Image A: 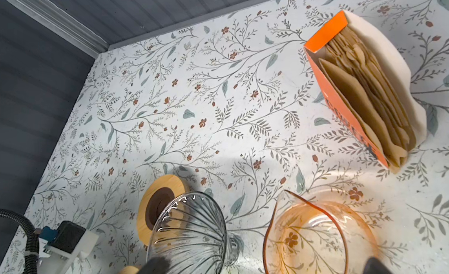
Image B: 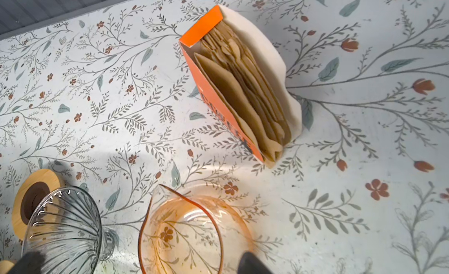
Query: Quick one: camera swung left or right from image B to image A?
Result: Left.
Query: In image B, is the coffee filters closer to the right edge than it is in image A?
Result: No.
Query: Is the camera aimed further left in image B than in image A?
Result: No.
